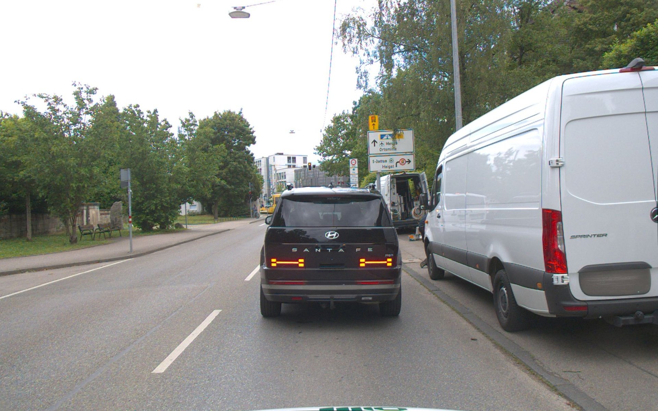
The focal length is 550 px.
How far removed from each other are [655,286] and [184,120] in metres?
34.3

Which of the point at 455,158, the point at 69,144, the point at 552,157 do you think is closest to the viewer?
the point at 552,157

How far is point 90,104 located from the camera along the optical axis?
76.4ft

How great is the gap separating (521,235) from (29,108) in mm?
21807

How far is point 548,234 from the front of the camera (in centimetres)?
523

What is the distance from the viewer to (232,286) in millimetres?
10088

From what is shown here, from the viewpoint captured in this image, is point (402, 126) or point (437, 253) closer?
point (437, 253)

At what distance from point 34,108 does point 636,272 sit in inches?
908

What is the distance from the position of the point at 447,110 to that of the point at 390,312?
14.0 metres

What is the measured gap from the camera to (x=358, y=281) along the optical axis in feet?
21.4

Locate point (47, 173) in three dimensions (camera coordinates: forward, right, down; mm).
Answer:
(23547, -12228, -1154)

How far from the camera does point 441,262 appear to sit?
10221 mm

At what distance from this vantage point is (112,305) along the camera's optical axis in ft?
28.9

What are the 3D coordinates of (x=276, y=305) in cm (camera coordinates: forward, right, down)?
(728, -76, 129)

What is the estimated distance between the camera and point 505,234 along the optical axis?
20.8ft

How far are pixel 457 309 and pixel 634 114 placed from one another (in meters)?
3.72

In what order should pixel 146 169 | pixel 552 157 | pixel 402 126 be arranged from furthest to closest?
pixel 146 169 > pixel 402 126 > pixel 552 157

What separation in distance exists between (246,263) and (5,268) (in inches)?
282

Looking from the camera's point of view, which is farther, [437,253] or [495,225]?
[437,253]

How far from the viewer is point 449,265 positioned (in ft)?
31.1

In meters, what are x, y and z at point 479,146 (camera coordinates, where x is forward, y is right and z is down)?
(7.57, 1.98, -0.73)

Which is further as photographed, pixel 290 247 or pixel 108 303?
pixel 108 303

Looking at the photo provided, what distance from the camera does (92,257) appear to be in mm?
18661
